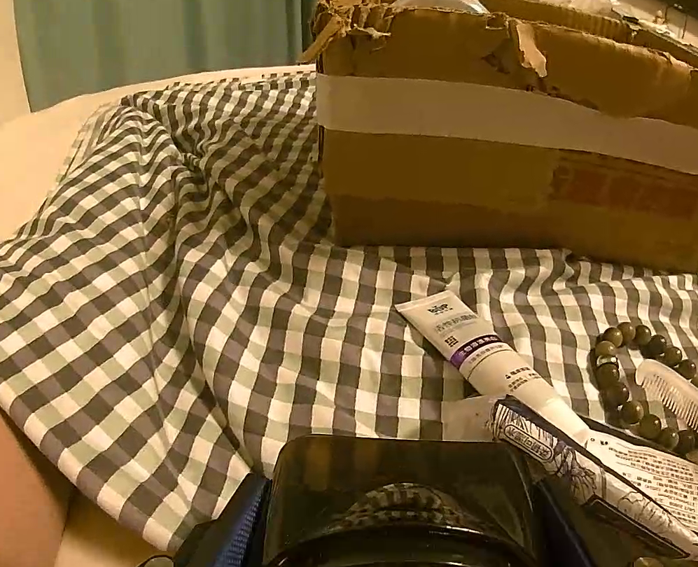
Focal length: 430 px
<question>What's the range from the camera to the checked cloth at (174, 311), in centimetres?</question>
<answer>21.2</answer>
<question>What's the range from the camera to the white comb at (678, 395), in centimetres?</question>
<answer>16.4</answer>
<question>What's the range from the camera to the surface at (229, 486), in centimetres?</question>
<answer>14.9</answer>
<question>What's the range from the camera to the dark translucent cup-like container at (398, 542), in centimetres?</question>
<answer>6.9</answer>
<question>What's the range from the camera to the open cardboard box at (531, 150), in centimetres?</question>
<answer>20.0</answer>
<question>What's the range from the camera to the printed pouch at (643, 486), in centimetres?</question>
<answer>11.5</answer>
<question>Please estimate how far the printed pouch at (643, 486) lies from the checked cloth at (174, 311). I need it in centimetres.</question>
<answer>22.6</answer>
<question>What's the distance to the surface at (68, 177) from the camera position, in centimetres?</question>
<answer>22.8</answer>
